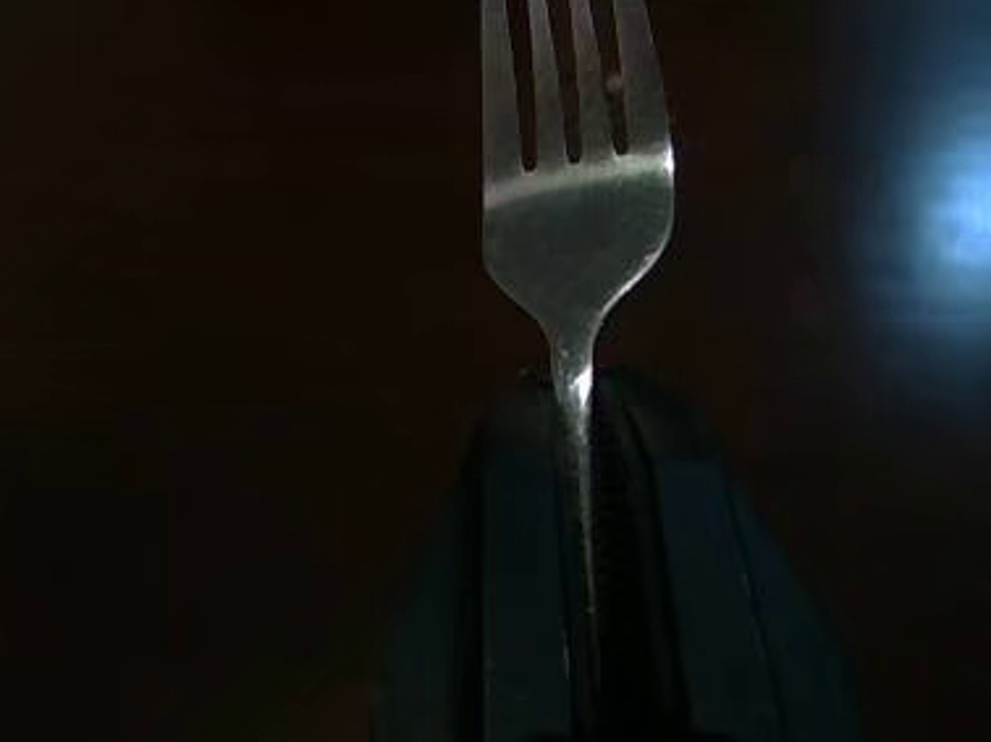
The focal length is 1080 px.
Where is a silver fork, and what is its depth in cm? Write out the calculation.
Location: (572, 226)
Edge pixels: (483, 247), (661, 247)
Size in the image = 661 - 483 = 178 px
True size ~ 2.0 cm
Distance = focal length * true size / size in the image = 1080 * 2.0 / 178 = 12.1 cm
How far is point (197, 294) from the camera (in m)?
0.282
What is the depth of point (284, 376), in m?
0.251
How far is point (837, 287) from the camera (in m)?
0.253
